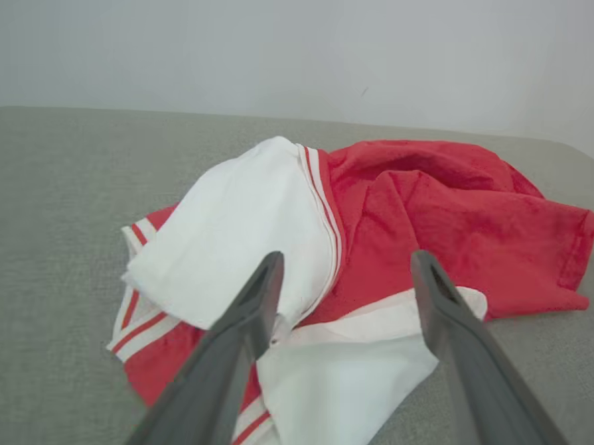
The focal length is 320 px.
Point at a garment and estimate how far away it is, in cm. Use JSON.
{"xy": [351, 317], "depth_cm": 18.4}
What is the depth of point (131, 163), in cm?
26.0
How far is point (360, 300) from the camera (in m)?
0.201
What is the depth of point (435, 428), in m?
0.170
